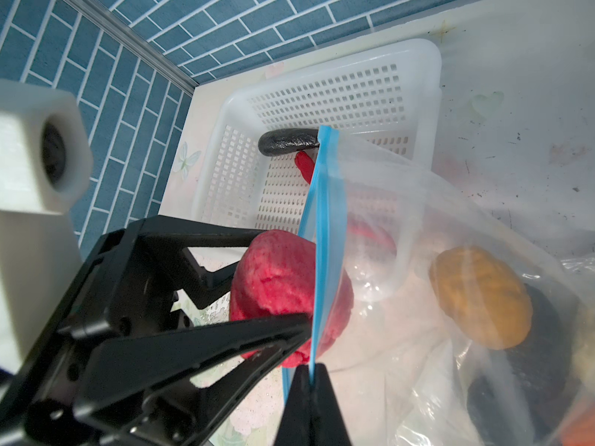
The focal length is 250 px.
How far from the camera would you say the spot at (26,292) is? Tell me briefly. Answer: 9.3 centimeters.
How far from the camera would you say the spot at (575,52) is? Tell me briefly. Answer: 27.8 centimeters.
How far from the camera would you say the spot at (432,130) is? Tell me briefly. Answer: 24.0 centimeters.
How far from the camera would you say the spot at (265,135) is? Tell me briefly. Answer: 46.7 centimeters.
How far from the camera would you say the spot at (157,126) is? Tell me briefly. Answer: 74.2 centimeters.
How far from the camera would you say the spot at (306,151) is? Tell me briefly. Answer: 45.1 centimeters.
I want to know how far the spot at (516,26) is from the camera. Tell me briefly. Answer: Roughly 31.9 centimeters from the viewpoint.
